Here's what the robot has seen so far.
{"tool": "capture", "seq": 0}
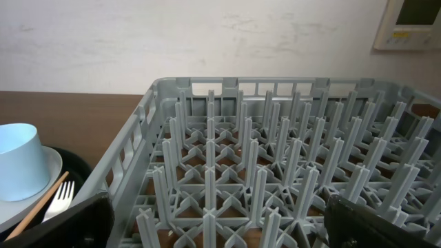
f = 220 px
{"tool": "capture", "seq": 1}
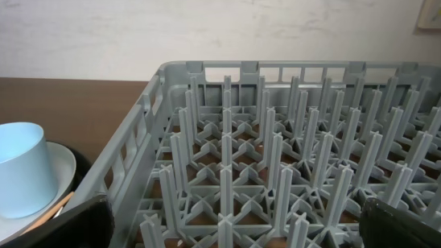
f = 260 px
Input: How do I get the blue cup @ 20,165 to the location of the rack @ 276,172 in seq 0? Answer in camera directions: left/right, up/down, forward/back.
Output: right: 0.323 metres, down: 0.025 metres, forward: 0.082 metres
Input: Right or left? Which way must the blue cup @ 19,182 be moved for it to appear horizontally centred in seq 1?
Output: right
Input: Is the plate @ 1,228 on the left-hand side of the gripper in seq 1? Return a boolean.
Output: true
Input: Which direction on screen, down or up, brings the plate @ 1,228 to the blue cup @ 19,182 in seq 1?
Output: up
